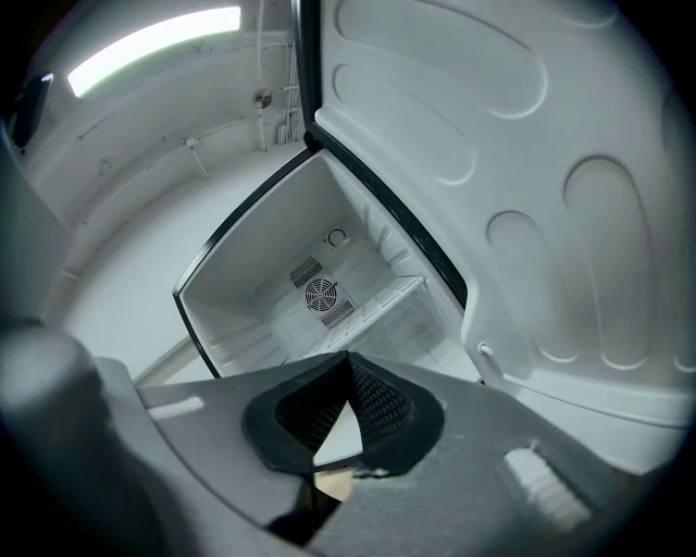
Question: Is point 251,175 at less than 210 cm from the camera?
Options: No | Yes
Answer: Yes

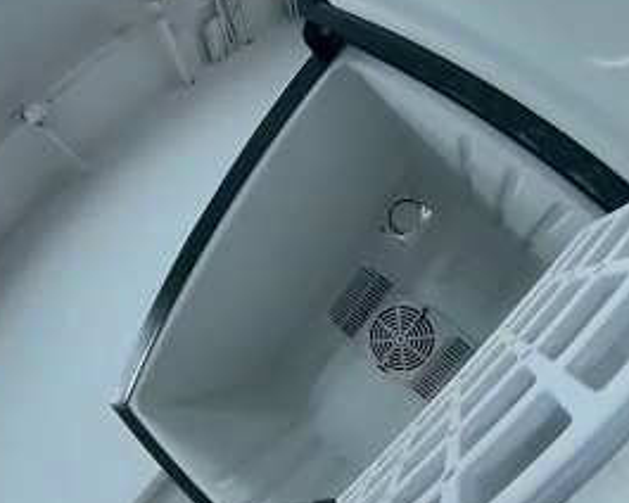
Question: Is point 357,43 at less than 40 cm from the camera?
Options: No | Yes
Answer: Yes

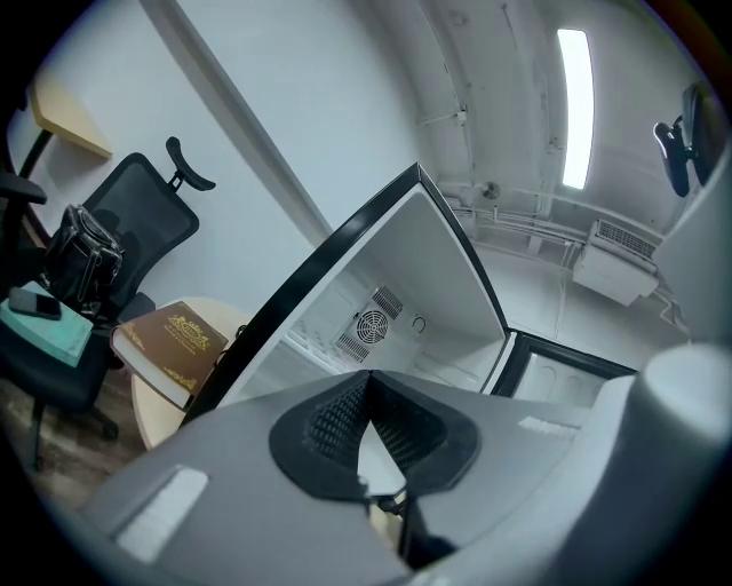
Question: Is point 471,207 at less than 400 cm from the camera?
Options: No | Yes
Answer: Yes

